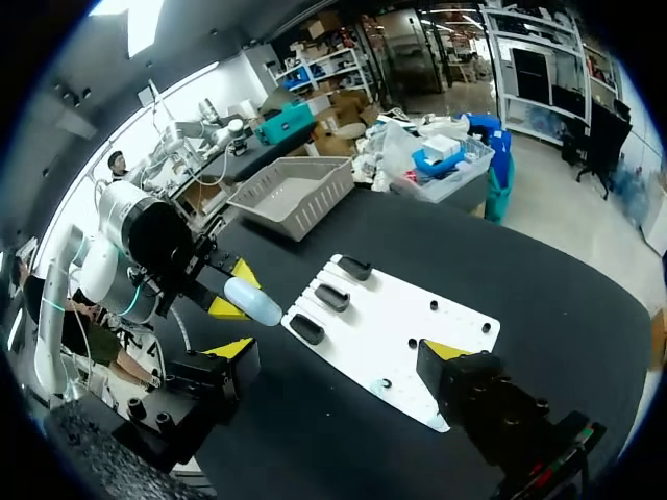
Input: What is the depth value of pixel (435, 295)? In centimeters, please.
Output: 28.6 cm
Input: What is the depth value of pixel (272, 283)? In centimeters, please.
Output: 42.4 cm
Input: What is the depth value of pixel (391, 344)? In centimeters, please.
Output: 26.7 cm
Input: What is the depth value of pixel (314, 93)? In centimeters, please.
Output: 274.2 cm
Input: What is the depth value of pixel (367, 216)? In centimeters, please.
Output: 45.4 cm
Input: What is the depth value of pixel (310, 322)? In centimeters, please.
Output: 29.9 cm
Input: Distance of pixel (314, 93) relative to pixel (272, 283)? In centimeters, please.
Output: 359.3 cm
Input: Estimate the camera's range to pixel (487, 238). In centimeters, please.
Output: 31.7 cm
